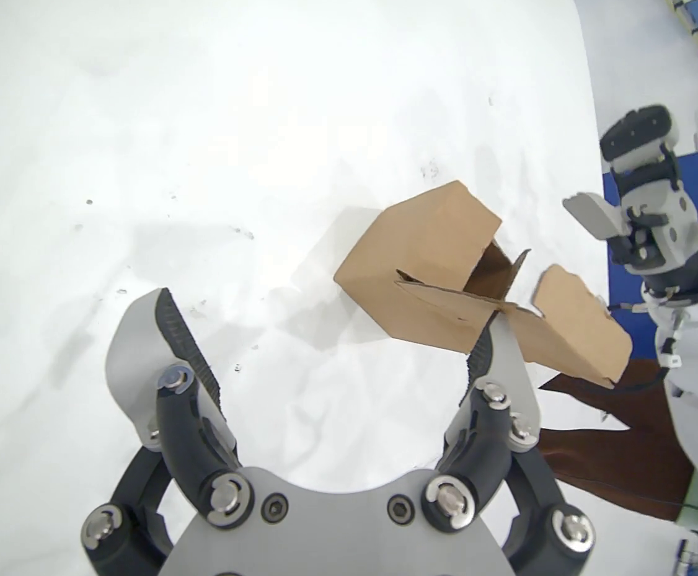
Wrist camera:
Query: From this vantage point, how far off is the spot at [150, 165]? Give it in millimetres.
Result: It's about 172 mm away.
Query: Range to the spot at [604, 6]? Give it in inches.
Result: I'd estimate 87.5 in.
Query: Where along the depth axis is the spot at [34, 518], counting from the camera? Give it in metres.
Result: 0.136 m or so.
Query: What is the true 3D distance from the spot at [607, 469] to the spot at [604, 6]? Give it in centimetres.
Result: Around 339.6 cm, point to point.
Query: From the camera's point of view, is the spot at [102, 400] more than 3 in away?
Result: Yes
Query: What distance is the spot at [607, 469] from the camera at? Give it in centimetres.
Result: Close to 70.7 cm.
